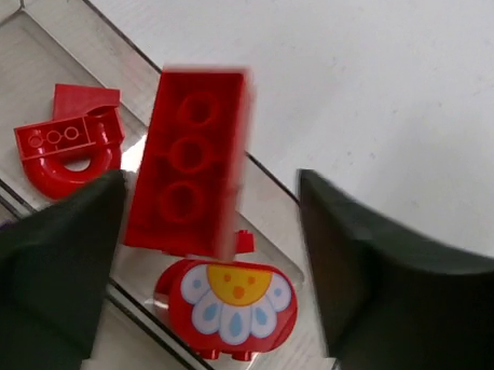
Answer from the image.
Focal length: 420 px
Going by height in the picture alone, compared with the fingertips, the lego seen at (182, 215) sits lower.
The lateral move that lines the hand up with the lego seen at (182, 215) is 0.7 cm left.
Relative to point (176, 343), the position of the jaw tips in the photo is higher.
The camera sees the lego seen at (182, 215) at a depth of 13.0 cm.
